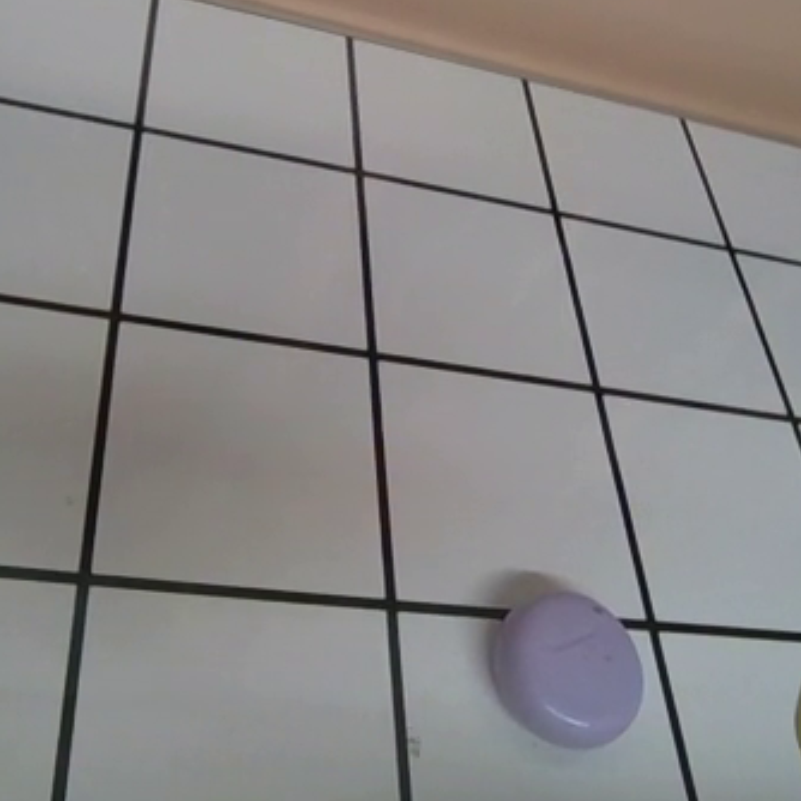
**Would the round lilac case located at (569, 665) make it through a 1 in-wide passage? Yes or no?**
No.

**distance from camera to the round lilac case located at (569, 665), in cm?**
29.7 cm.

